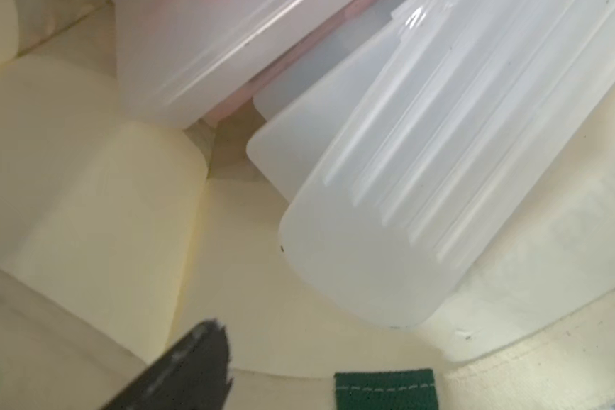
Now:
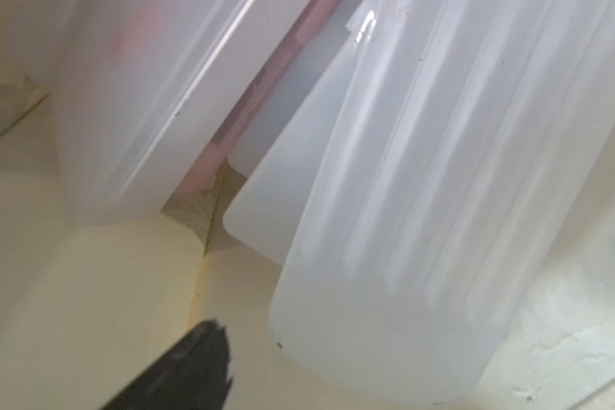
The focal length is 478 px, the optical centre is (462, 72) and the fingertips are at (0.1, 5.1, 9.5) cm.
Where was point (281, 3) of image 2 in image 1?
out of view
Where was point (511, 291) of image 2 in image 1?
[474, 245]
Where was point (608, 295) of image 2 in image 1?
[544, 268]
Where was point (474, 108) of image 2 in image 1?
[481, 96]
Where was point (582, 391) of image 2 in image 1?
[511, 336]
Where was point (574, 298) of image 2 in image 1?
[516, 267]
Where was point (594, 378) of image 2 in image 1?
[522, 328]
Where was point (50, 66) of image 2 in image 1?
out of view
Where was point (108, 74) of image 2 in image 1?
[188, 1]
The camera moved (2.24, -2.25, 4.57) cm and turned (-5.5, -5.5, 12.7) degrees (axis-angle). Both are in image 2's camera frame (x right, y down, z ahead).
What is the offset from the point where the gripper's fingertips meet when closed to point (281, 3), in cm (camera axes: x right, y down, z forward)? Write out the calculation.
In image 1: out of view, so can't triangulate
Depth ≈ 14.4 cm
Right of the camera = (x − centre x) × depth / focal length = (281 − 462) × 14.4 / 478 = -5.5 cm
Down from the camera = (y − centre y) × depth / focal length = (3 − 72) × 14.4 / 478 = -2.1 cm
From the fingertips = (right, down, depth) − fingertips = (-5.5, -2.1, 14.4) − (0.1, 5.1, 9.5) = (-5.6, -7.2, 4.9) cm
Between the fingers? no
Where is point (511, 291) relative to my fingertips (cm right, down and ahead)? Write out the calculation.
In image 1: (474, 245)
Lens distortion: small
Corrected for the turn = (474, 245) rotated by (5.5, 5.5, -12.7) degrees = (551, 185)
Parallax in y = 185 − 291 = -106 px
Pixels from centre = 185 − 72 = 113 px
Depth = (focal length × move down − pixels from centre × move ahead) / parallax = (478 × (-2.25) − 113 × 4.57) / (-106) = (-1075.5 − 516.41) / (-106) = -1591.91 / (-106) = 15.0 cm
Right of the camera ≈ 1.6 cm
Down from the camera ≈ 6.5 cm
From the fingertips = (right, down, depth) − fingertips = (1.6, 6.5, 15.0) − (0.1, 5.1, 9.5) = (1.5, 1.4, 5.5) cm
Between the fingers? no
